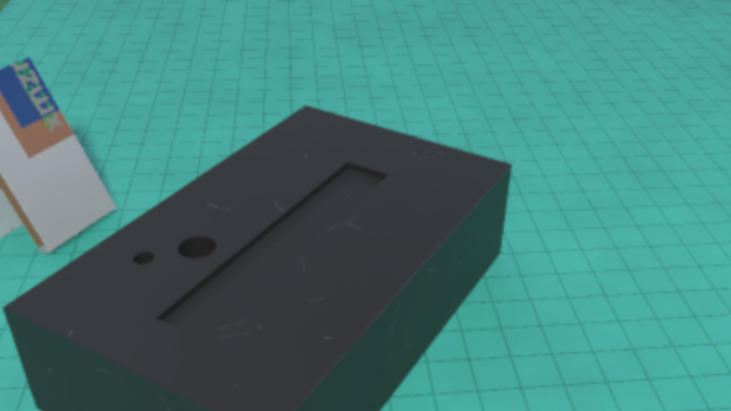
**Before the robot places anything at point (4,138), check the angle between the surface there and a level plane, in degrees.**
63

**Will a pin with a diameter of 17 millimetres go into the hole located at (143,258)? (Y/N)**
N

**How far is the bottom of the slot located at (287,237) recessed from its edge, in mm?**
3

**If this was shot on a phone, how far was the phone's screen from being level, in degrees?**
57

